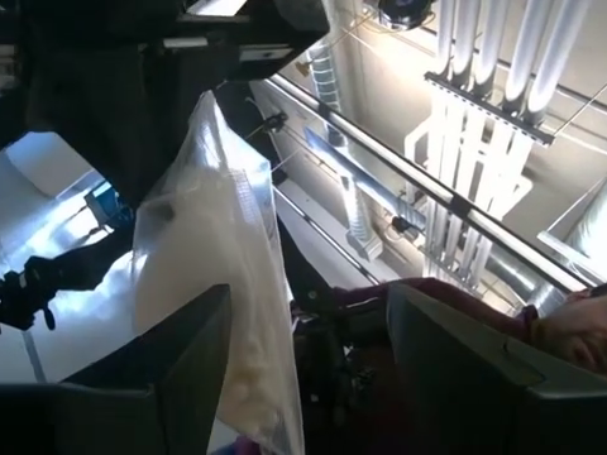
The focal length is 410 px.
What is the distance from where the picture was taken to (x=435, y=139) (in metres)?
2.905

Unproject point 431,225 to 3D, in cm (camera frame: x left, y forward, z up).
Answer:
(-110.9, 362.7, 1.5)

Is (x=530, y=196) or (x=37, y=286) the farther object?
(x=530, y=196)

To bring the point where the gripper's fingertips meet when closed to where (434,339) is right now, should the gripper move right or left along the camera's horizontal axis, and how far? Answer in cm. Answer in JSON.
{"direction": "right", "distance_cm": 2.2}

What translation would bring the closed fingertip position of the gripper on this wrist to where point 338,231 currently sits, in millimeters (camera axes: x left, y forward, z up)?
(-457, 5478, -42)

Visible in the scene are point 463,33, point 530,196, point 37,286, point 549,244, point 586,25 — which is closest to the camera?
point 37,286

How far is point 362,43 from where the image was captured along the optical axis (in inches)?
134.23

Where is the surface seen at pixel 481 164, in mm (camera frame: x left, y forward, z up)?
(-1178, 2792, 415)

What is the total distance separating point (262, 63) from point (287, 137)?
553.3cm

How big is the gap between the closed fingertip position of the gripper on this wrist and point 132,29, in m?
0.112

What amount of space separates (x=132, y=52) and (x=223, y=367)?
0.358 feet

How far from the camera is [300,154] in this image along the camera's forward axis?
559.6 centimetres

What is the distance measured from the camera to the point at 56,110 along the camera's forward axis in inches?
5.46

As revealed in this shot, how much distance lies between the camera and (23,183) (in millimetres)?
3707

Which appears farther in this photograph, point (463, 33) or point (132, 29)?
point (463, 33)

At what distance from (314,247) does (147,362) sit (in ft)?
18.058

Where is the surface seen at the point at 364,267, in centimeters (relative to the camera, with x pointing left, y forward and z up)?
(-77.4, 528.6, -51.1)

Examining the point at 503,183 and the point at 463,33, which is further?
the point at 503,183

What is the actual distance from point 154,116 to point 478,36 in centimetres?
262.0

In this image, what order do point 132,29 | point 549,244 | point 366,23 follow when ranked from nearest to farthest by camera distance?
point 132,29, point 549,244, point 366,23

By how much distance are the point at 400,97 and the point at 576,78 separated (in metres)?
1.402

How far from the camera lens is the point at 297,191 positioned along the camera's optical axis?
600.4 centimetres

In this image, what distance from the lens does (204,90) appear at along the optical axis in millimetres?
158

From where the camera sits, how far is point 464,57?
2.353 metres

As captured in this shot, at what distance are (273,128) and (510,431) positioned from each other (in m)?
5.783

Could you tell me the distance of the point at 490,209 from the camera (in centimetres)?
291.3

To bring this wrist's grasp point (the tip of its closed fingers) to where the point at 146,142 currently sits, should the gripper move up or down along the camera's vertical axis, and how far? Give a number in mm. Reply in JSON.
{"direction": "up", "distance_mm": 51}
